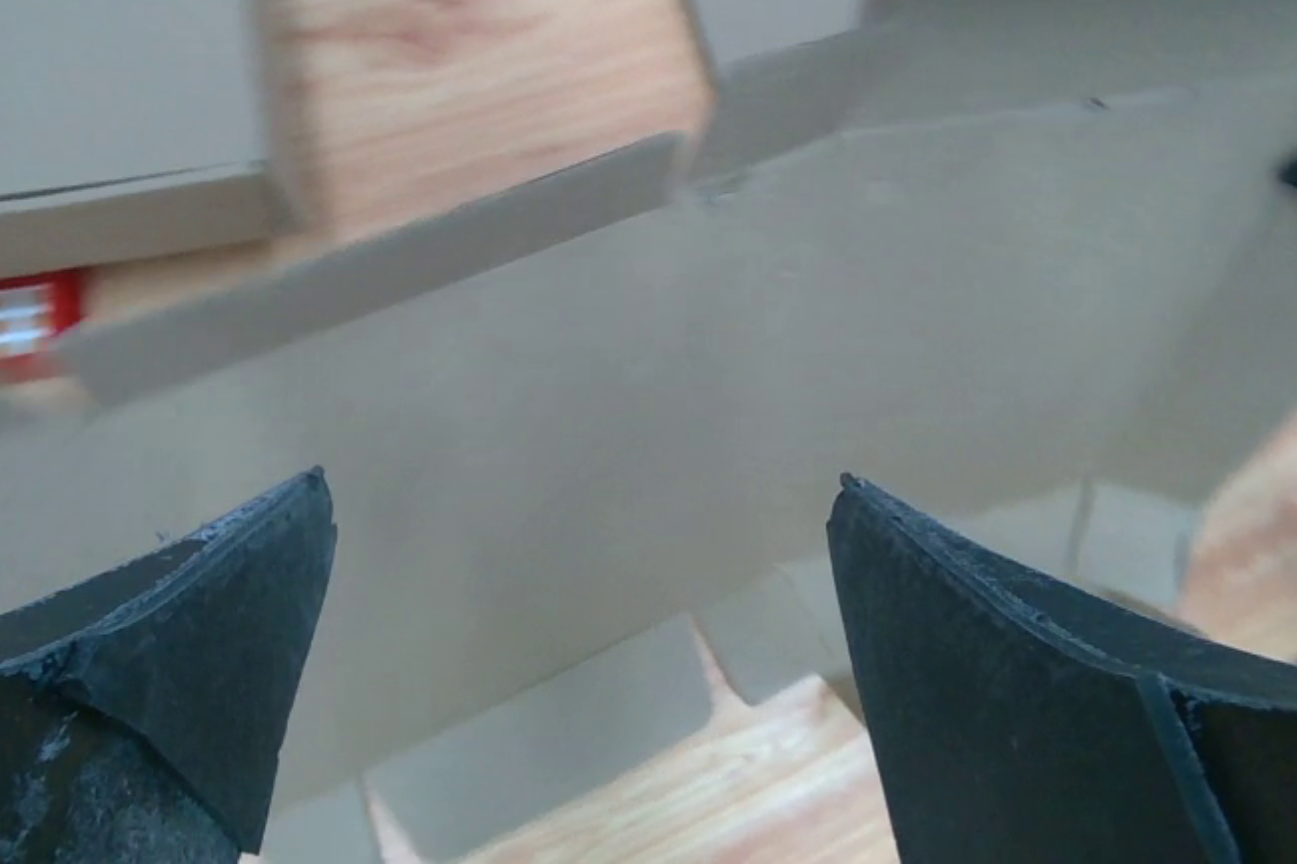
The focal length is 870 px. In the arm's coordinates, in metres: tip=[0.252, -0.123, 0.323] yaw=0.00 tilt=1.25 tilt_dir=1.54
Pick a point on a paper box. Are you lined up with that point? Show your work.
Paper box: pixel (1058, 350)
Spot straight below the gripper: (532, 632)
Error right in the image ≈ 0.224 m
Error up in the image ≈ 0.115 m
Image right, in the arm's axes = (cos(yaw), sin(yaw)) = (cos(0.00), sin(0.00)) = (1.000, 0.000)
Image up, in the arm's axes = (-sin(yaw), cos(yaw)) = (0.000, 1.000)
Move = error right × image right + error up × image up = 0.224 × (1.000, 0.000) + 0.115 × (0.000, 1.000) = (0.224, 0.115) m
New position = tip + move = (0.252, -0.123) + (0.224, 0.115) = (0.476, -0.008) m
Length of the move = √(0.224² + 0.115²) = 0.252 m
Lined up (within 0.02 m)? 0.252 ≥ 0.02, so no
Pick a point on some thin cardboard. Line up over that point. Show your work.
Thin cardboard: pixel (30, 126)
Spot straight below the gripper: (532, 632)
Error right in the image ≈ -0.224 m
Error up in the image ≈ 0.197 m
Image right, in the arm's axes = (cos(yaw), sin(yaw)) = (cos(0.00), sin(0.00)) = (1.000, 0.000)
Image up, in the arm's axes = (-sin(yaw), cos(yaw)) = (0.000, 1.000)
Move = error right × image right + error up × image up = -0.224 × (1.000, 0.000) + 0.197 × (0.000, 1.000) = (-0.224, 0.197) m
New position = tip + move = (0.252, -0.123) + (-0.224, 0.197) = (0.028, 0.074) m
Length of the move = √((-0.224)² + 0.197²) = 0.298 m
Lined up before the move (within 0.02 m)? 0.298 ≥ 0.02, so no
